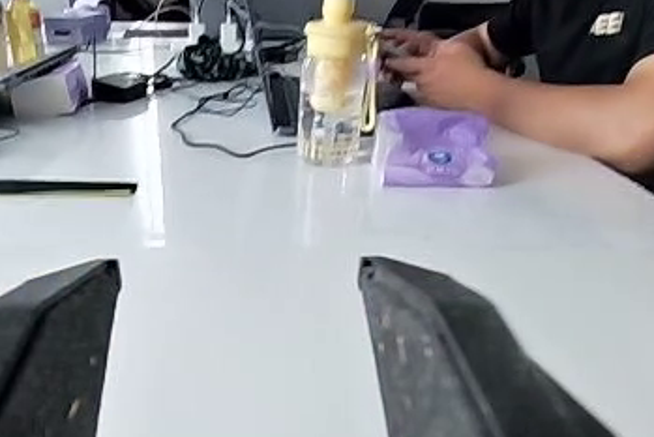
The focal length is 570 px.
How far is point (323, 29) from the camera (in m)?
0.629
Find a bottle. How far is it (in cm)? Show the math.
Pixel: (338, 66)
Edge pixels: (305, 64), (372, 67)
Apparent size = √((372 - 305)² + (67 - 64)²) = 67 px
True size ≈ 7.6 cm
Distance = focal length · true size / apparent size = 570 · 7.6 / 67 = 64.7 cm
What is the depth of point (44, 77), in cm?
84.3
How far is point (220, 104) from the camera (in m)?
0.931
